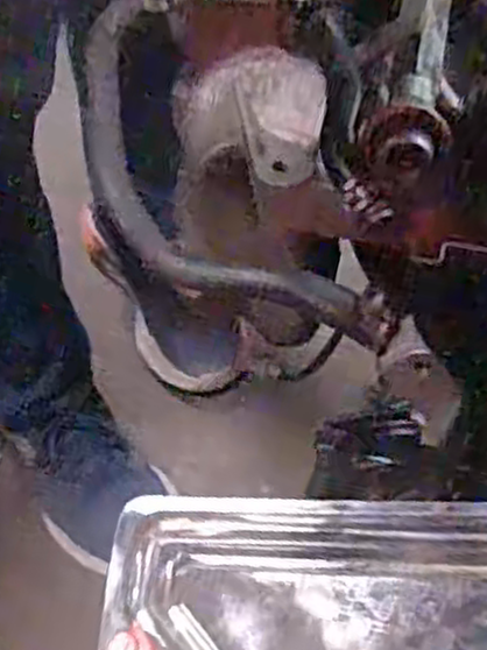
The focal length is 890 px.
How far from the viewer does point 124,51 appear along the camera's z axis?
487 mm

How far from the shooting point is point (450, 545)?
1.067 ft

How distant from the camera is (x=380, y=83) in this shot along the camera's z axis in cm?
38.9

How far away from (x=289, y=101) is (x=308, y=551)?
0.728ft

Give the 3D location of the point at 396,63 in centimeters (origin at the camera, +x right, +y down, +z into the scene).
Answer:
(6.4, -10.7, 39.4)

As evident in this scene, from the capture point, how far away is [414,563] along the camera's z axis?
1.065 ft

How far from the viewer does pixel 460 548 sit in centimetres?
32.4

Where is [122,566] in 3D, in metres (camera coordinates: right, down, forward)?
(-0.045, 0.090, 0.320)

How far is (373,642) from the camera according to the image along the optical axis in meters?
0.31

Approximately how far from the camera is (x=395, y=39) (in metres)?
0.41

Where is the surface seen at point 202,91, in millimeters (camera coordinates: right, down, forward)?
(-21, -117, 480)

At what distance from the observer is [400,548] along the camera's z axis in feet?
1.07

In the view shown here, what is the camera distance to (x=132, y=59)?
489 mm

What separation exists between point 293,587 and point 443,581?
5.6 centimetres
